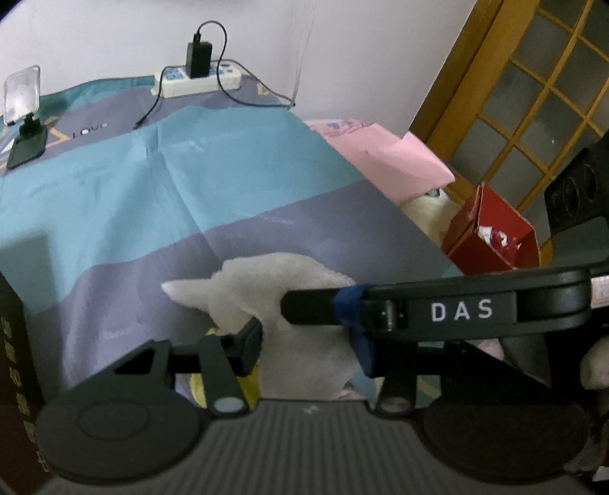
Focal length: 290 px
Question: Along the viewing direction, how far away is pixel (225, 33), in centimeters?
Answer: about 40.8 cm

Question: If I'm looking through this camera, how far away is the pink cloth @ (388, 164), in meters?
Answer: about 0.582 m

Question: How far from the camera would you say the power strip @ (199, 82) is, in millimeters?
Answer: about 396 mm

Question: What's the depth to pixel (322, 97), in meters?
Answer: about 0.727 m

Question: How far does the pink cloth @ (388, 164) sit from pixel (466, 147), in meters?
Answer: about 0.834 m

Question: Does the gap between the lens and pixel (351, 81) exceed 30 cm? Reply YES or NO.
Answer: YES

